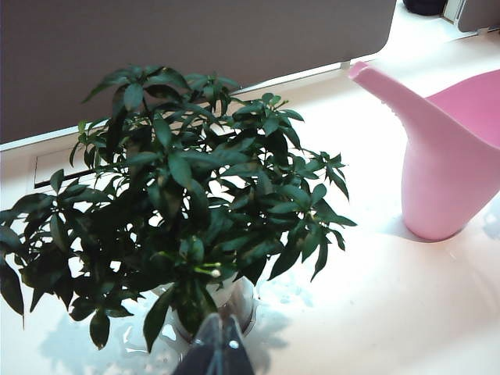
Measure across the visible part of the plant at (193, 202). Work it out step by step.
True size ≈ 21.1 cm
Endpoints: (92, 338), (273, 95)
Apparent size = sqrt((273 - 92)^2 + (338 - 95)^2) = 303 px
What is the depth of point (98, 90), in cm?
21.6
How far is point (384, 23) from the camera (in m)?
0.80
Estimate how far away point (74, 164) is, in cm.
66.8
